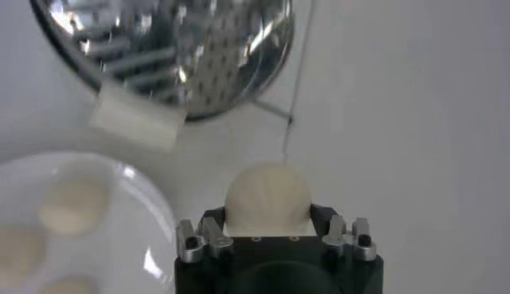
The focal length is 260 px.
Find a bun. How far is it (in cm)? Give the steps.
Location: (268, 197)
Edge pixels: (224, 200), (311, 198)
Apparent span = √((311 - 224)² + (200 - 198)²) = 87 px
Real span ≈ 7.5 cm
Distance from the camera = focal length · real span / apparent span = 260 · 7.5 / 87 = 22.4 cm
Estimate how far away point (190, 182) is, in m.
0.487
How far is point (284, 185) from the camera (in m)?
0.229
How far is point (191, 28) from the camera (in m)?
0.355
